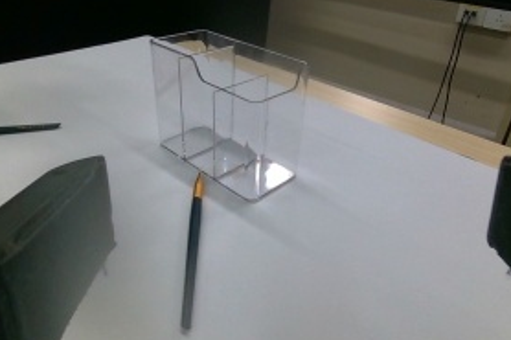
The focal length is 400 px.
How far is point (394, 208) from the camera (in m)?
0.31
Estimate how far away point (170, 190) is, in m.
0.32
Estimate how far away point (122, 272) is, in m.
0.24
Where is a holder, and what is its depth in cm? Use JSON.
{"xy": [228, 113], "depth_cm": 28.6}
